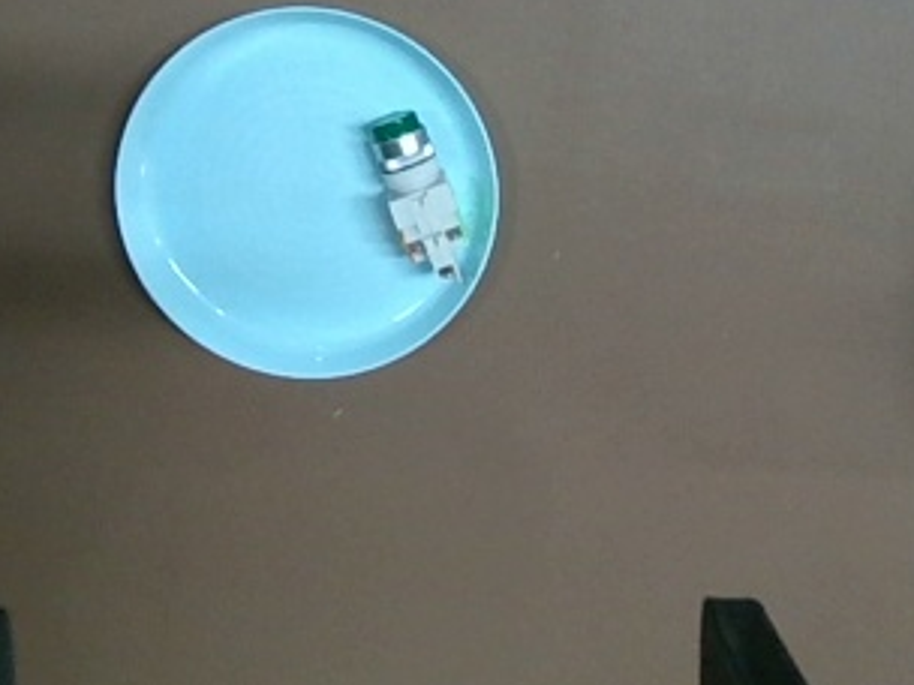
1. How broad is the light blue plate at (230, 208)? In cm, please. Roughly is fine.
19 cm
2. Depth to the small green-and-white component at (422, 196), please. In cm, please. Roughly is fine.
54 cm
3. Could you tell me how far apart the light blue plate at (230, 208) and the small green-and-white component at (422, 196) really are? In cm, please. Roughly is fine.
10 cm
